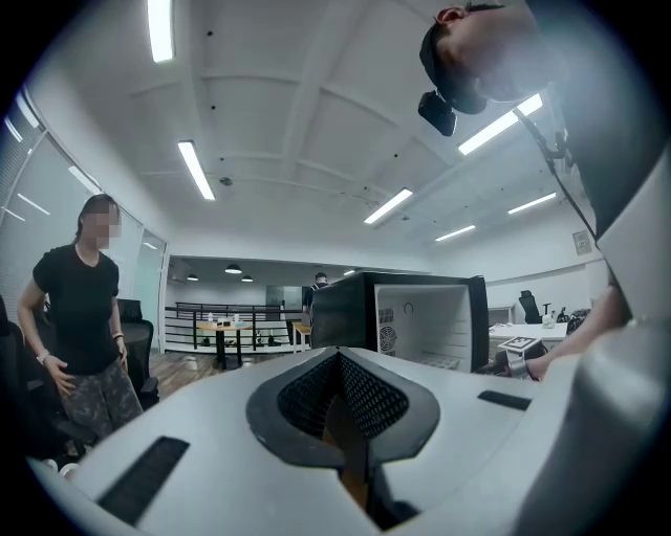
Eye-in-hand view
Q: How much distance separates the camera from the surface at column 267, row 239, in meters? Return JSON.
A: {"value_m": 3.481}
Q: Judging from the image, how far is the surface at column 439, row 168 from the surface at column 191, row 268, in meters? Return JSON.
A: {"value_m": 6.651}
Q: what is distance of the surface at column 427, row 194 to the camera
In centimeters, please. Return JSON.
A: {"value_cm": 320.7}
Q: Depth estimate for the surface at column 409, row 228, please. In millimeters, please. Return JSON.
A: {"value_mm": 4689}
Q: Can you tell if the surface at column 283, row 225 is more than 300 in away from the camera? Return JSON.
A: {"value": false}
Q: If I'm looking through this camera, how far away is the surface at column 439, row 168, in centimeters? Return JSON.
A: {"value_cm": 249.1}
